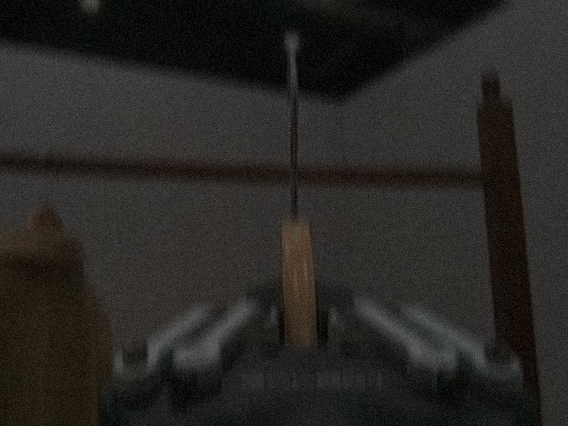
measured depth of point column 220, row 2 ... 4.8m
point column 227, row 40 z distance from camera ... 5.8m
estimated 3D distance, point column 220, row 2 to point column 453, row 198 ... 3.6m
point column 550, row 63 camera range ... 1.6m
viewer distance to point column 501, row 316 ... 0.7m
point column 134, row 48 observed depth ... 5.4m
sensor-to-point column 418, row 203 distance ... 2.1m
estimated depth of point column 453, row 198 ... 2.0m
